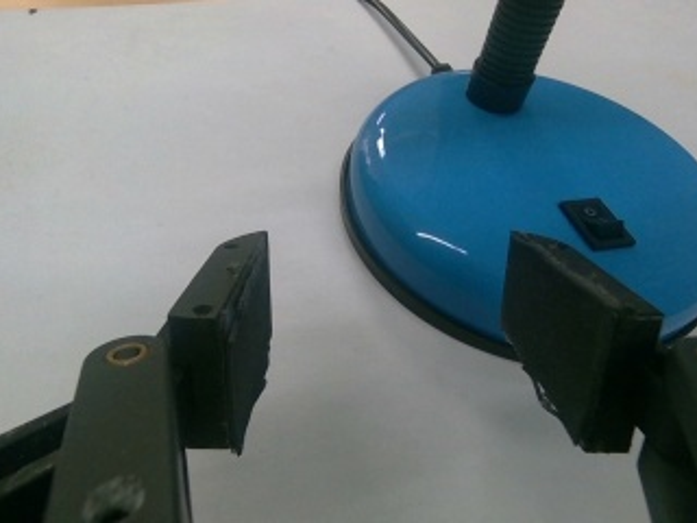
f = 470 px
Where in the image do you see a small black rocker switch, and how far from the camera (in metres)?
(595, 221), 0.151 metres
